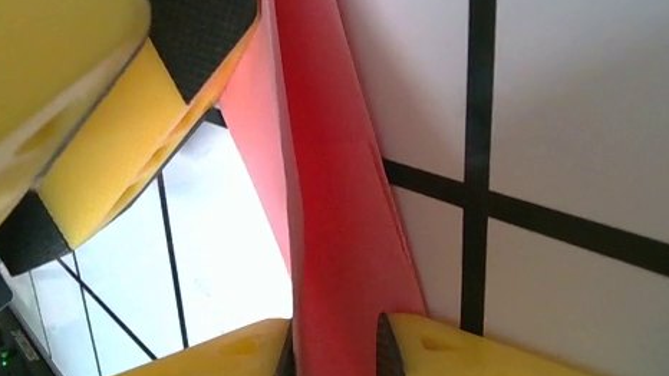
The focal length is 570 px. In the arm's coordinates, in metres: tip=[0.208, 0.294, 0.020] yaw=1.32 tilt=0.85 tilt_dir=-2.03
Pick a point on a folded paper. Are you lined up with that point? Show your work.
Folded paper: pixel (328, 215)
Going straight down, the gripper lands at: (352, 336)
Error right in the image: about -0.007 m
Error up in the image: about 0.019 m
Image right, in the arm's axes = (cos(yaw), sin(yaw)) = (cos(1.32), sin(1.32)) = (0.248, 0.969)
Image up, in the arm's axes = (-sin(yaw), cos(yaw)) = (-0.969, 0.248)
Move = error right * image right + error up * image up = -0.007 * (0.248, 0.969) + 0.019 * (-0.969, 0.248) = (-0.020, -0.002) m
New position = tip + move = (0.208, 0.294) + (-0.020, -0.002) = (0.188, 0.292) m
Length of the move = sqrt((-0.020)^2 + (-0.002)^2) = 0.02010 m
Lined up (within 0.02 m)? 0.02010 >= 0.02, so no
